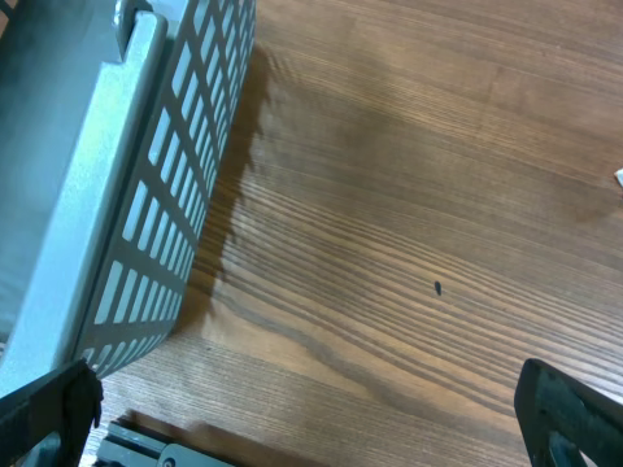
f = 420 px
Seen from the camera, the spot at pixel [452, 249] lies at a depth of 40.5 centimetres.
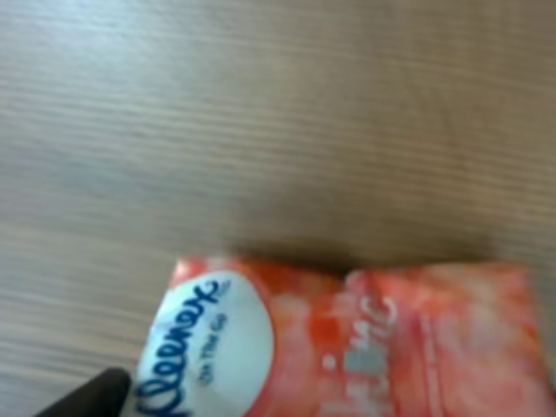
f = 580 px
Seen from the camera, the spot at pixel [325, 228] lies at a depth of 13.7 centimetres.
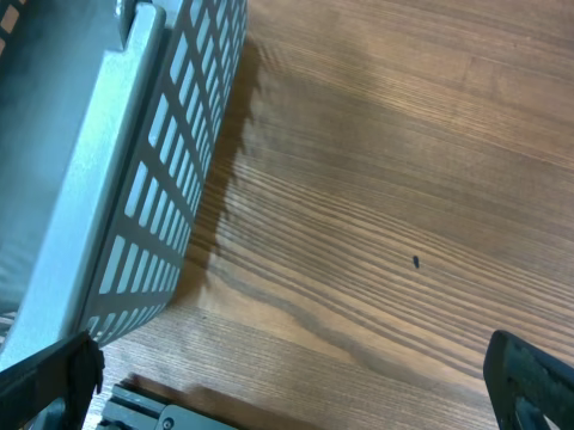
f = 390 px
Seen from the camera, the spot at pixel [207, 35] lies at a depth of 23.9 centimetres.
